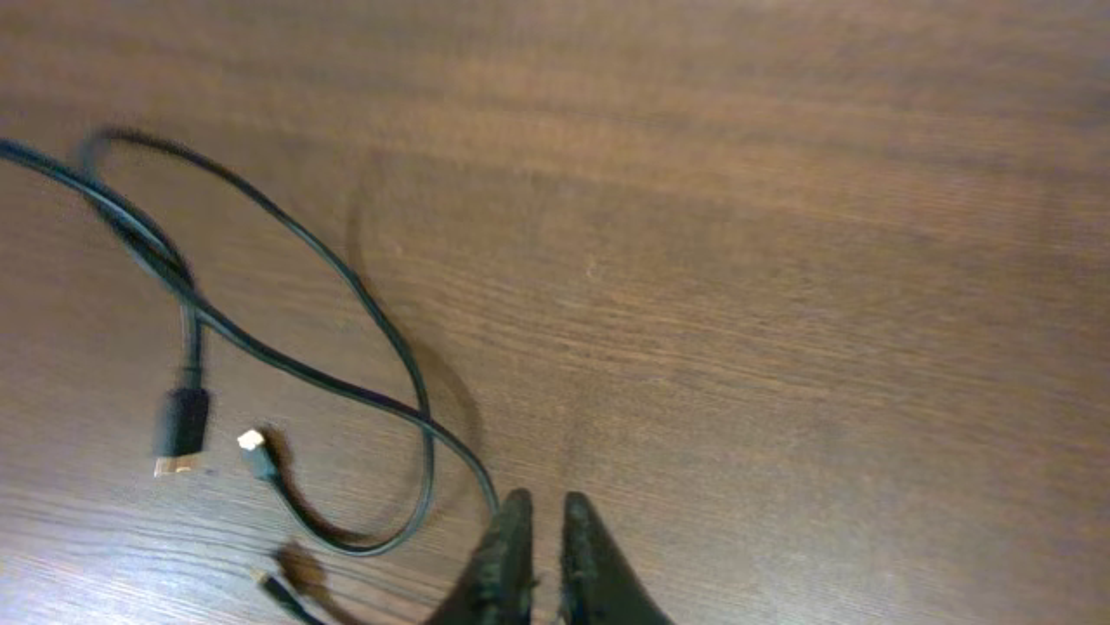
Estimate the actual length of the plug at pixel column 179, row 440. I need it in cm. 4.9cm
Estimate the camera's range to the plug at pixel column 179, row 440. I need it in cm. 33.4cm
